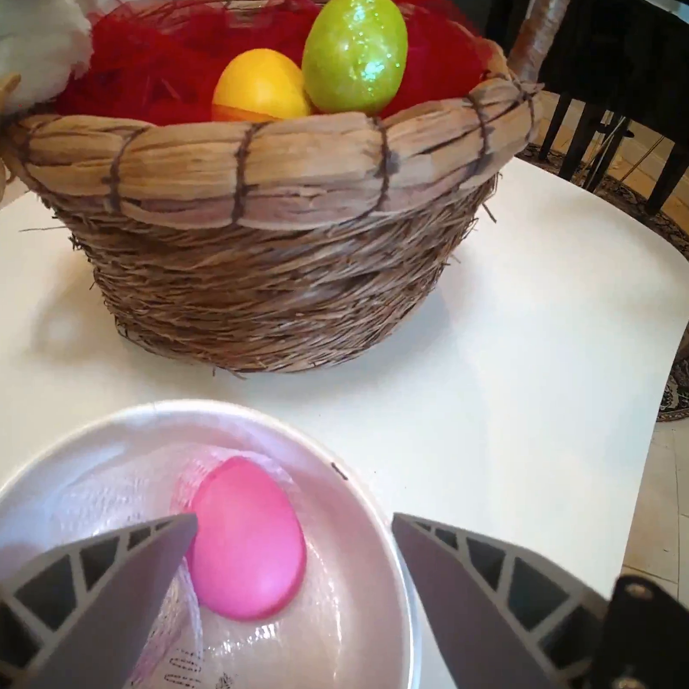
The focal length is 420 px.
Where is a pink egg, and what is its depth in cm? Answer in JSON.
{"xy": [249, 548], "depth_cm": 12.3}
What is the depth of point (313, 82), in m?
0.129
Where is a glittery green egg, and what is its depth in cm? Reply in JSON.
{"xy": [357, 45], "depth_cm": 11.5}
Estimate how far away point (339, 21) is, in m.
0.114
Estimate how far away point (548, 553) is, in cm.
17.0
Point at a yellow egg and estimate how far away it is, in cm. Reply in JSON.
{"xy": [259, 87], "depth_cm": 13.2}
